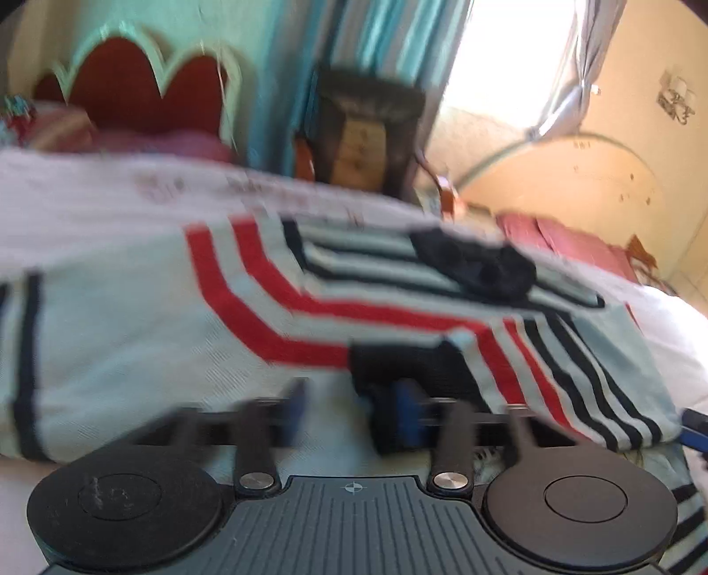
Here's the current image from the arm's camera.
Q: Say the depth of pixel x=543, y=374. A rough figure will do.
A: 0.22 m.
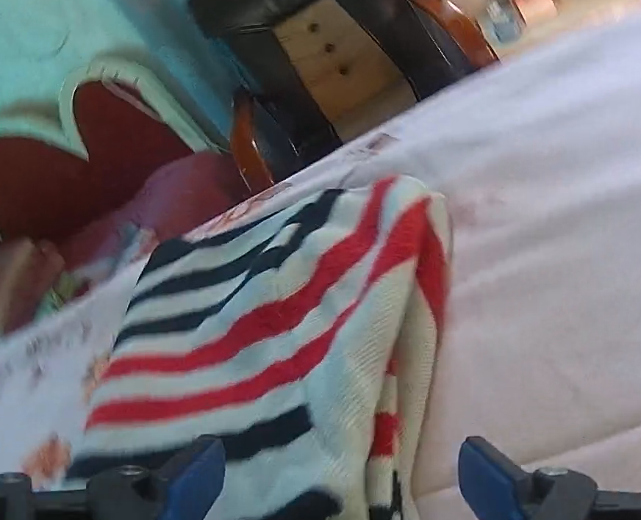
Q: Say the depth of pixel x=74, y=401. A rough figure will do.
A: 0.42 m.
